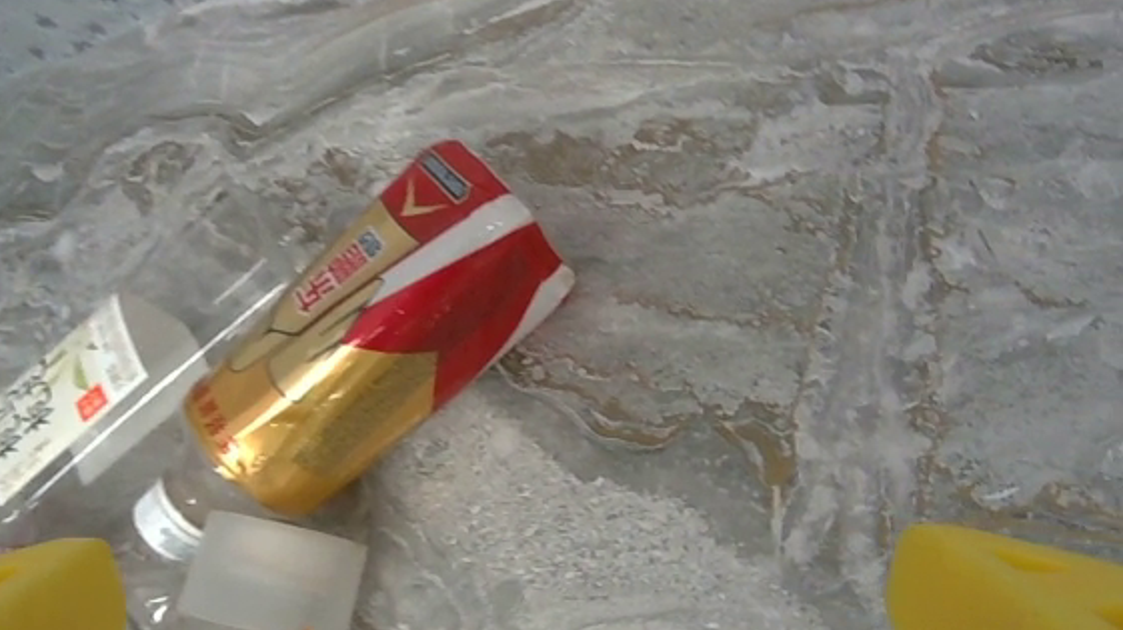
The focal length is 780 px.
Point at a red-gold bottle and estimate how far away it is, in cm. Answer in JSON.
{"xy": [365, 357], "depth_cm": 26.0}
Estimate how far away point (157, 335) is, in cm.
32.8
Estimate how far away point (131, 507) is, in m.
0.344
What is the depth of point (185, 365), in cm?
31.9
